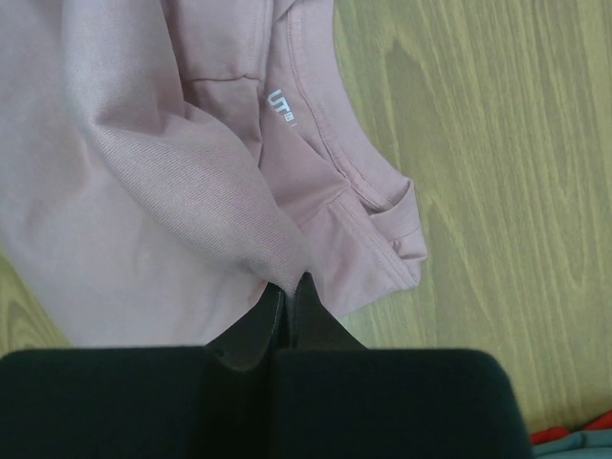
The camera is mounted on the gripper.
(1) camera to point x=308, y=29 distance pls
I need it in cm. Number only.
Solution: 23.2
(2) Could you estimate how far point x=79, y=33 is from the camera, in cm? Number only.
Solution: 15.2
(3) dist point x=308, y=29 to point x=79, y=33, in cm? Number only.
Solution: 13.1
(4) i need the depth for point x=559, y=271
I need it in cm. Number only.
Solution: 26.7
